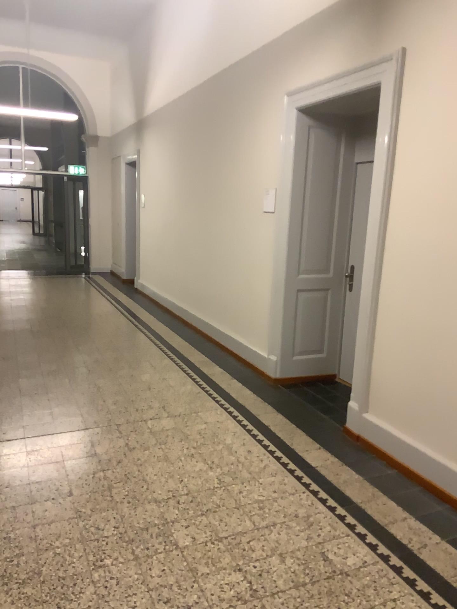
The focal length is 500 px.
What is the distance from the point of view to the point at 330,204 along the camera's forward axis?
443 cm

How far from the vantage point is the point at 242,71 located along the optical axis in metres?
4.94

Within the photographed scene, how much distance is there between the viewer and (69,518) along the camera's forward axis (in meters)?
2.47

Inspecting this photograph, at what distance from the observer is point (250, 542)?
7.71 feet

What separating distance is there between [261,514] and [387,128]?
2.35 meters

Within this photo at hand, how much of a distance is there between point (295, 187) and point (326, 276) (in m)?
0.85

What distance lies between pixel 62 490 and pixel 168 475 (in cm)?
59

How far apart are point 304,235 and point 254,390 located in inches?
55.2

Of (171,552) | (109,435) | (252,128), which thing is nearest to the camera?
(171,552)

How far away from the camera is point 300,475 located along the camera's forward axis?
2951mm

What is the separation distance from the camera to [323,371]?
470 centimetres

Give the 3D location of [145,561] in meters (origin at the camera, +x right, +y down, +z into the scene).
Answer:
(-0.36, 1.15, 2.20)

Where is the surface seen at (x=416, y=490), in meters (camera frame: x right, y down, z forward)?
(1.06, 1.07, 2.81)

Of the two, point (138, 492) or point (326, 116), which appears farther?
point (326, 116)

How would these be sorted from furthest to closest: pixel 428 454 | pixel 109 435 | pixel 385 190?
pixel 109 435 → pixel 385 190 → pixel 428 454

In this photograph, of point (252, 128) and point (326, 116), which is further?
point (252, 128)

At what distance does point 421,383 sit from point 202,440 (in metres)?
1.44

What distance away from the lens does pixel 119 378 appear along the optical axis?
4449mm

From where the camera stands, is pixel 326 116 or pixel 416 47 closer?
pixel 416 47

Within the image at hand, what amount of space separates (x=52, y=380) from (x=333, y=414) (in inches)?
93.1

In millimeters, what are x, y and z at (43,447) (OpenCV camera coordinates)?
(-1161, 940, 3164)

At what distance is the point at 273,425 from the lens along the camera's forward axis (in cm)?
361

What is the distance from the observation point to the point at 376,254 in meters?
3.27
